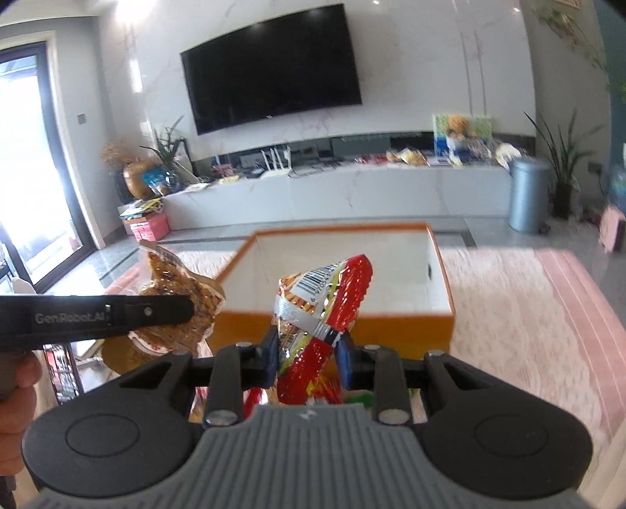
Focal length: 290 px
Tell me the distance from the viewpoint to the grey bin near <528, 196>. Tell me briefly. The distance between the lens and the grey bin near <528, 196> is 1.21 meters.
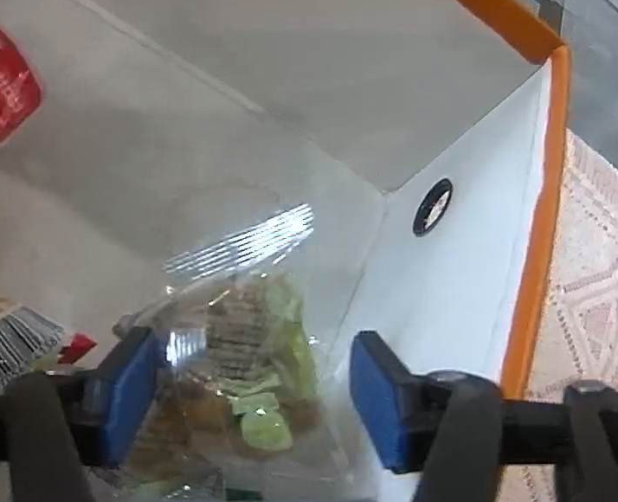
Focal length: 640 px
Tell me the distance from the viewpoint to point <240, 209>. Tell me briefly. The distance between the lens and point <240, 209> is 0.24 meters.
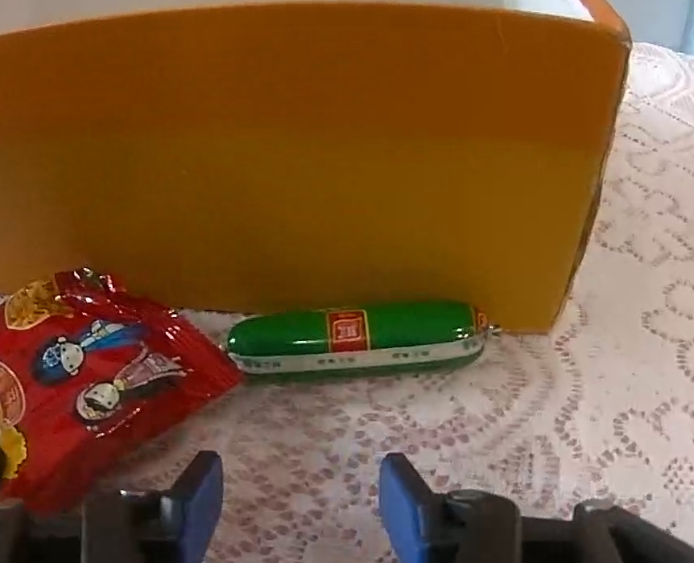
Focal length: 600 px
Tell me the distance from the viewpoint to the orange box near <232, 168>. Tell me briefly. The distance between the lens and the orange box near <232, 168> is 0.17 meters.
